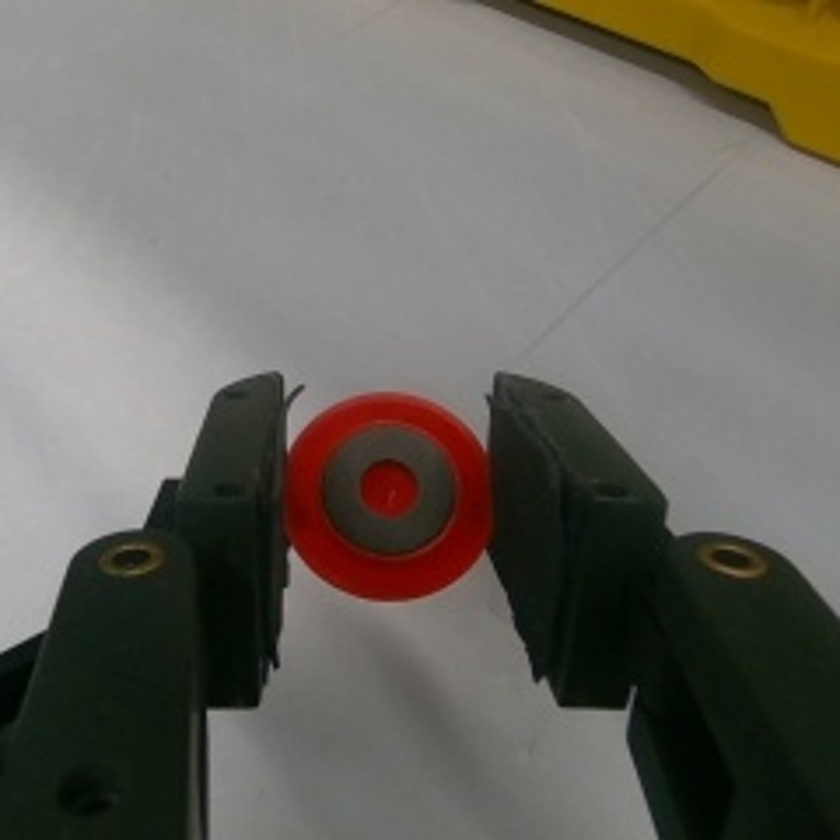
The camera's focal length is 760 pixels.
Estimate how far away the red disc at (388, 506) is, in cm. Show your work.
Actual span ≈ 2.4 cm
Opposite edges: (388, 393), (388, 600)
Span in pixels = 600 - 393 = 207 px
Distance from the camera = focal length · actual span / span in pixels = 760 · 2.4 / 207 = 8.8 cm
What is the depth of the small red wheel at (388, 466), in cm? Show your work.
Actual span ≈ 2.4 cm
Opposite edges: (388, 393), (388, 600)
Span in pixels = 600 - 393 = 207 px
Distance from the camera = focal length · actual span / span in pixels = 760 · 2.4 / 207 = 8.8 cm
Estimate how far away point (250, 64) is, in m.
0.235
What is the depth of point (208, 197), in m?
0.202
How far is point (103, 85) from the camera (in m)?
0.234
